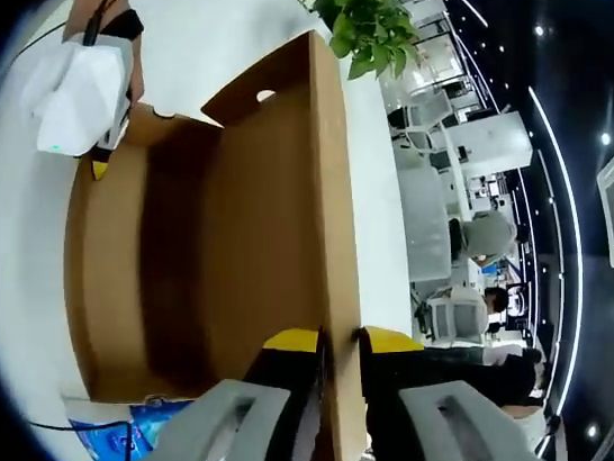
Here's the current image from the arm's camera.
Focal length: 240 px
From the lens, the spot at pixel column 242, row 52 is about 38.7 cm away.
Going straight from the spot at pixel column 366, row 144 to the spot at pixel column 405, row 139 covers 163.3 cm.
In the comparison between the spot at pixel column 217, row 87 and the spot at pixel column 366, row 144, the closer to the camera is the spot at pixel column 217, row 87.
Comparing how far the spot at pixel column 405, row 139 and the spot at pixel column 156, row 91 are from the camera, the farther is the spot at pixel column 405, row 139.
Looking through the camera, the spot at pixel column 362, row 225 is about 62.7 cm away.
